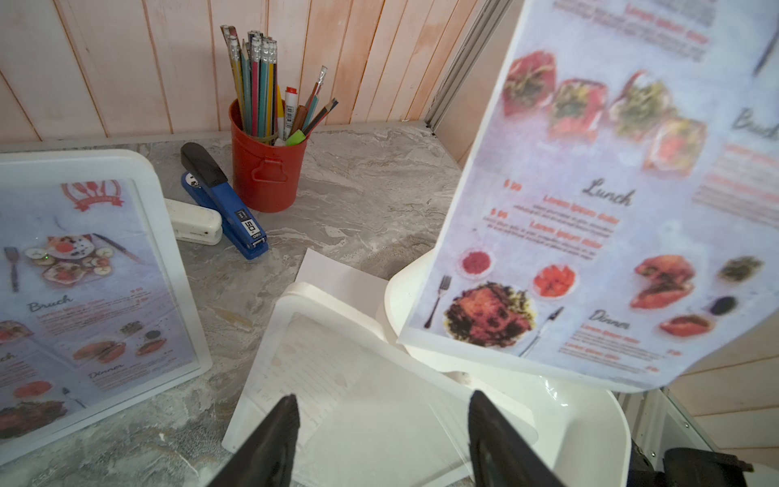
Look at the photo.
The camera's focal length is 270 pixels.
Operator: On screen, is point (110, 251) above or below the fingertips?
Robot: above
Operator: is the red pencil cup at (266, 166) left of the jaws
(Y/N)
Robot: Y
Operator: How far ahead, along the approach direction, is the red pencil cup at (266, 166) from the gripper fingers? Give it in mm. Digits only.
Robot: 276
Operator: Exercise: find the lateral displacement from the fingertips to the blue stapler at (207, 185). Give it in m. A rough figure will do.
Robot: 0.21 to the left
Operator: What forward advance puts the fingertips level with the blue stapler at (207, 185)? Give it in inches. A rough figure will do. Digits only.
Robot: 10
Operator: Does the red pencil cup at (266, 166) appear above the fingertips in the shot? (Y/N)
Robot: Y
